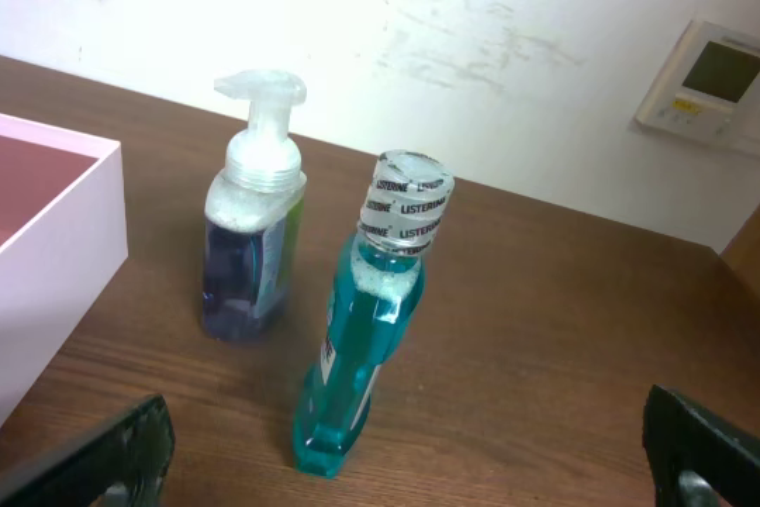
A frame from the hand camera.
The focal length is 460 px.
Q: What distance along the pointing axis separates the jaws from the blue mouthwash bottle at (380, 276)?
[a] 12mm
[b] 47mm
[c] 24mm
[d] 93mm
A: [d]
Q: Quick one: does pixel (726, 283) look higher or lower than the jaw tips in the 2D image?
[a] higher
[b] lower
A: [a]
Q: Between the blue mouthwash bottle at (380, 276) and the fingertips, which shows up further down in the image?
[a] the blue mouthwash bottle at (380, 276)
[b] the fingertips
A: [b]
